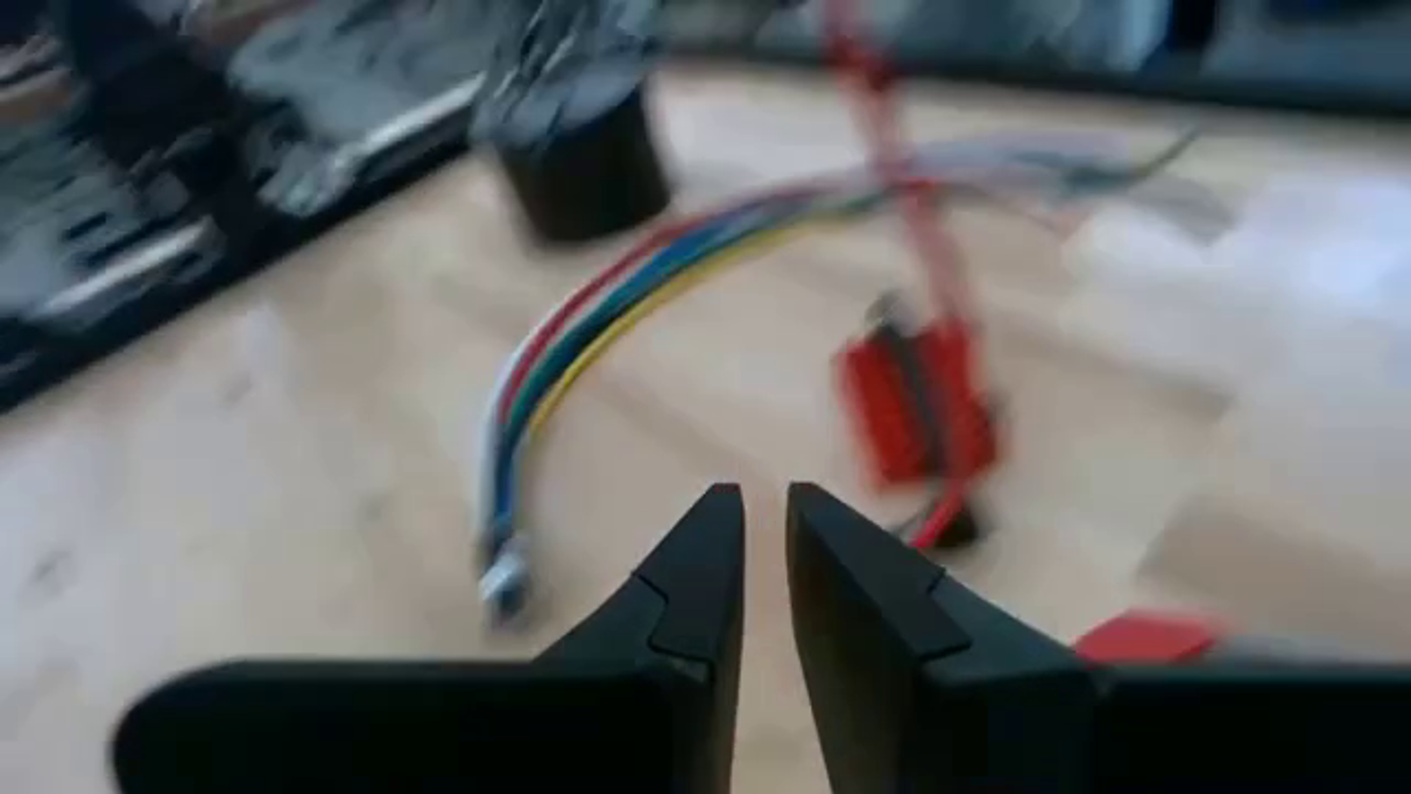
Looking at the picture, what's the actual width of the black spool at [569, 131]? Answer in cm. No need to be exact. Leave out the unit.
9
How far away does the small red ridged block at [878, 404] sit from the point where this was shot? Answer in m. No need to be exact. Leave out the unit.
0.26
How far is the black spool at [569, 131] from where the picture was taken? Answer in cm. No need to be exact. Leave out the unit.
38
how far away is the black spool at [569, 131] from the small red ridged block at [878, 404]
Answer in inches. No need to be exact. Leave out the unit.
9
